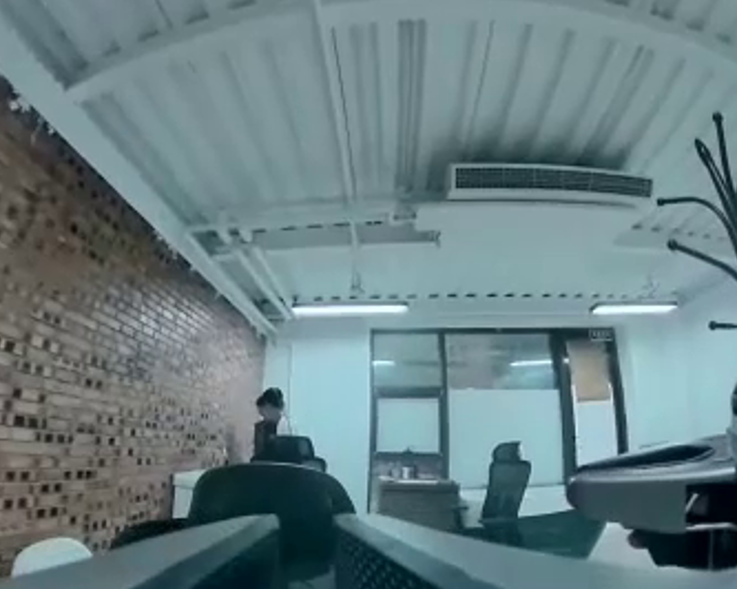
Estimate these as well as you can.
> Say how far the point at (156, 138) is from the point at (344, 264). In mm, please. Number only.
3139
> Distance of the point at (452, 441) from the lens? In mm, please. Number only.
6187
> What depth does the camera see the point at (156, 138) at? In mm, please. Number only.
2563
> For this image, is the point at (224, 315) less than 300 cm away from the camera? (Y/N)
N
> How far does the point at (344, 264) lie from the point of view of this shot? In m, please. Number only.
5.160
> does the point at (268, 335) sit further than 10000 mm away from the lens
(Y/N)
N
